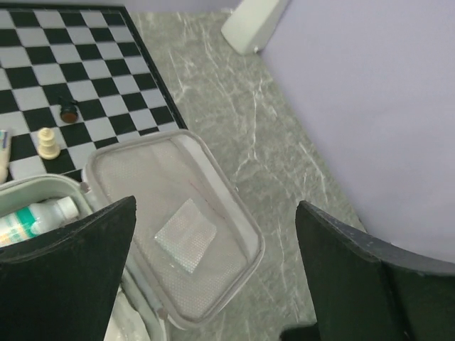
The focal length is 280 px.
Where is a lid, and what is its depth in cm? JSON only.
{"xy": [196, 250], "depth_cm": 37.3}
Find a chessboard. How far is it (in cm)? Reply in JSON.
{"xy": [84, 55], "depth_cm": 46.1}
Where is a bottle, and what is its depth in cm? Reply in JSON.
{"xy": [35, 219], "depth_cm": 32.0}
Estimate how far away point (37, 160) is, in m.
0.371
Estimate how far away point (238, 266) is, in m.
0.423
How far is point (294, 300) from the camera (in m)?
0.492
